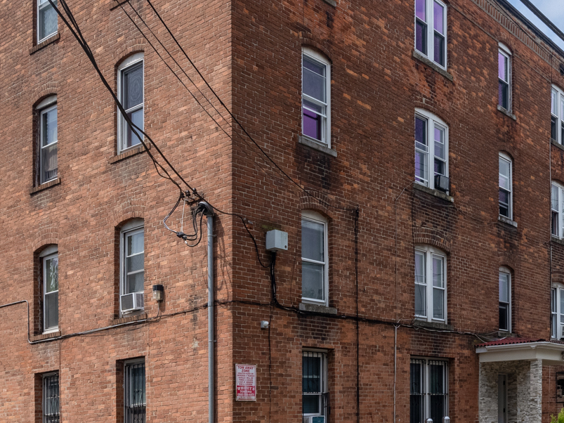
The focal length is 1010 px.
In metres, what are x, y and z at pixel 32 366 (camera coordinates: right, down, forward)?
(-4.81, 2.98, 19.95)

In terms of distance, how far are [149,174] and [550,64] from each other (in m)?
14.5

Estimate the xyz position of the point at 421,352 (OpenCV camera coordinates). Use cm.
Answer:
(276, 278, 2011)

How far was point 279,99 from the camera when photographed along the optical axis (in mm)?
16970

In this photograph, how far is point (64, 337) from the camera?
1909cm

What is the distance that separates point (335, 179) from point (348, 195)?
1.59 ft

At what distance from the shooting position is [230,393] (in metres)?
15.4

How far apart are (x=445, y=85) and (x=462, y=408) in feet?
22.8

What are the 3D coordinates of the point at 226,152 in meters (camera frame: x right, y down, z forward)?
(-0.87, -0.93, 15.96)

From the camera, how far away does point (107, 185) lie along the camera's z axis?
18329 millimetres

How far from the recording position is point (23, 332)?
20.3m

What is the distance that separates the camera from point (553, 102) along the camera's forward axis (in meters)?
27.7

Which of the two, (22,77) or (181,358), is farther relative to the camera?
(22,77)

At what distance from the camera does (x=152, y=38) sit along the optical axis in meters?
17.7

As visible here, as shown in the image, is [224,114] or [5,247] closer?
[224,114]

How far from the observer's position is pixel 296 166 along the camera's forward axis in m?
17.3

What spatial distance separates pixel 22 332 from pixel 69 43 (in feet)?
18.9

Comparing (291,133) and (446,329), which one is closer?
(291,133)

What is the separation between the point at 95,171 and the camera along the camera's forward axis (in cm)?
1870

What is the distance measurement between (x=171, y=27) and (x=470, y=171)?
8613 millimetres

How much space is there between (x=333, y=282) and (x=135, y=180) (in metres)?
3.89
